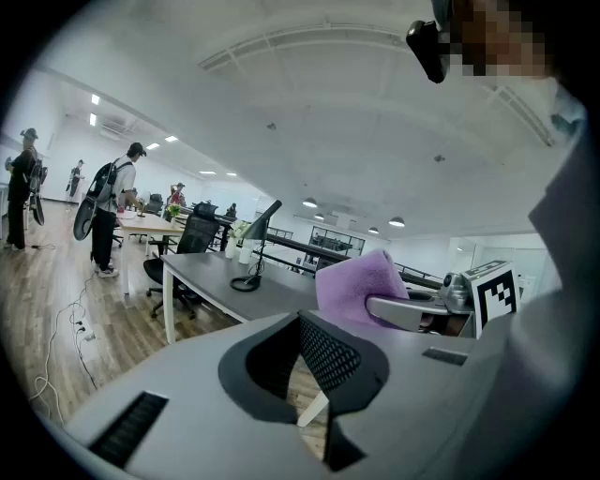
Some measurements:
Q: Is the lamp @ (258,228) farther from the camera than the cloth @ (356,287)?
A: Yes
Q: Is the spot at pixel (305,195) farther from the camera than the spot at pixel (246,237)?
A: Yes
Q: Is the spot at pixel (316,142) farther from the camera than the spot at pixel (175,209)?
A: Yes
